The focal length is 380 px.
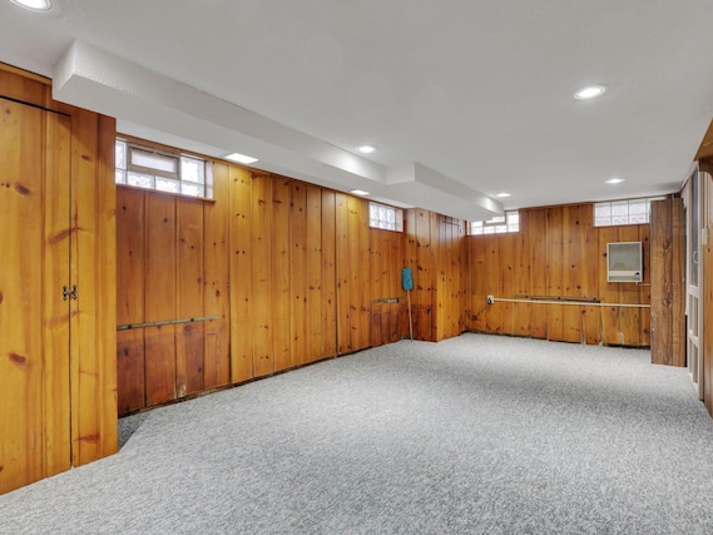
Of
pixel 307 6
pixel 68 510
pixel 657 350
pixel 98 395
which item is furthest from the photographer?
pixel 657 350

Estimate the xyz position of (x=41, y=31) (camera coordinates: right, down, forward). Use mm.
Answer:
(-1609, -1206, 1980)

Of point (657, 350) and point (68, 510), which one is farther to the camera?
point (657, 350)

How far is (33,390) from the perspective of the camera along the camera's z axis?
93.3 inches

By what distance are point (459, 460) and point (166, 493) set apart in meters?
1.84

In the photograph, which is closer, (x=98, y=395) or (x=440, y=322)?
(x=98, y=395)

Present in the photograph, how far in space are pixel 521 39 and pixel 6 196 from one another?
303 centimetres

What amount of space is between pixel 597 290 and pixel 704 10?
5.72 meters

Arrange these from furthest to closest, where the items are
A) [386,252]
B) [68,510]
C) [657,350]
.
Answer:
[386,252], [657,350], [68,510]

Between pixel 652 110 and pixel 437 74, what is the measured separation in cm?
177

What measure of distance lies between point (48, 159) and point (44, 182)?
0.48 feet

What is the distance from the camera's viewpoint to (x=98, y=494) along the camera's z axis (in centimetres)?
224

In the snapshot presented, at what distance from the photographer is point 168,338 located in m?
3.77

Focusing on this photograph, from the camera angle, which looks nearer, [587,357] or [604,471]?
[604,471]

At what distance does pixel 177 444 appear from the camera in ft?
9.42

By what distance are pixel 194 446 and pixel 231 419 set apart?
1.73ft

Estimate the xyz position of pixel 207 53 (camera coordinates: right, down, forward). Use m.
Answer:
(-0.83, -1.19, 2.12)

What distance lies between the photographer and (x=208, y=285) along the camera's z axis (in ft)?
13.4

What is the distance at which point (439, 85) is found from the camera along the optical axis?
2.45 metres

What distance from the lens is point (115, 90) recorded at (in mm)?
2207

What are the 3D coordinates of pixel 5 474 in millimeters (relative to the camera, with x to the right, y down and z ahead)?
(-2051, 1210, 2267)

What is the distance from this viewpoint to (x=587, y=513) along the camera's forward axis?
1.98 meters

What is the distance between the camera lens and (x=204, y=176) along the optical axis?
13.6 feet
